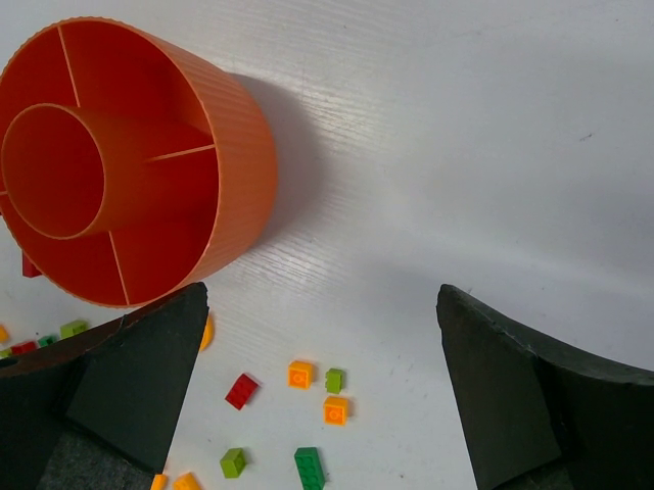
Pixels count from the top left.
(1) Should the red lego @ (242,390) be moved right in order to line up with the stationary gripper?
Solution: Yep.
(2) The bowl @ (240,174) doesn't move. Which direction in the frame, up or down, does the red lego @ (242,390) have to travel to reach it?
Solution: Up.
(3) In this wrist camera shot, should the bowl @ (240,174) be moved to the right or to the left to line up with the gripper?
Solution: Right.
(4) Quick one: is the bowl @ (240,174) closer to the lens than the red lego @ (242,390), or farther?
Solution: Closer.
